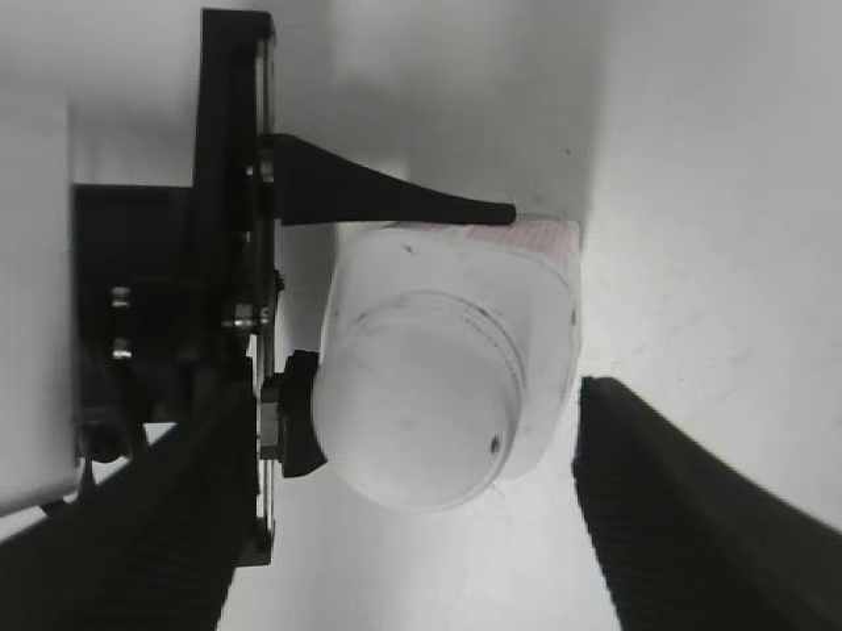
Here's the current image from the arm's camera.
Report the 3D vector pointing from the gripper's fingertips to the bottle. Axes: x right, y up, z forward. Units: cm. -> (2.5, 2.7, 1.2)
